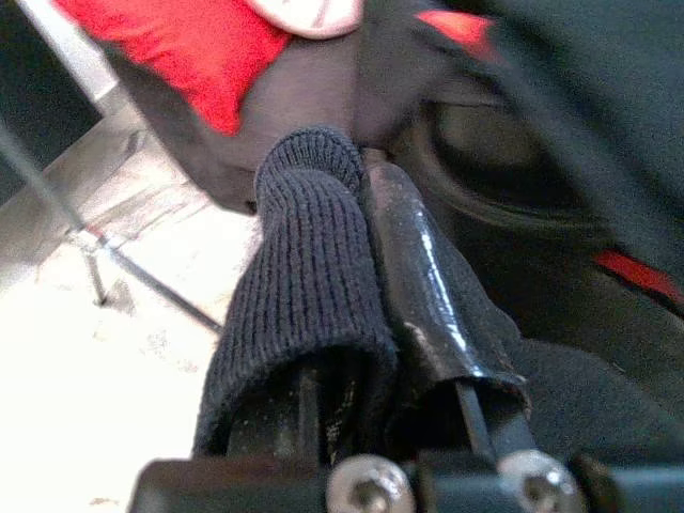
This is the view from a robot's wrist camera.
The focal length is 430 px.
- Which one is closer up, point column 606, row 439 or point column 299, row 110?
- Point column 606, row 439, I think.
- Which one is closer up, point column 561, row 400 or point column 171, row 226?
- Point column 561, row 400, I think.
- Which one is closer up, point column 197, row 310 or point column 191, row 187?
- Point column 197, row 310, I think.
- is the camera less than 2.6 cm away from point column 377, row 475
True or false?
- False.
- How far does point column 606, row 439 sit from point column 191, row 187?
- It's about 138.9 cm.
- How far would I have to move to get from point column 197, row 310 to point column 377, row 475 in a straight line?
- About 86.6 cm.
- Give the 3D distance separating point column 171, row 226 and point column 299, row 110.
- Looks like 69.9 cm.
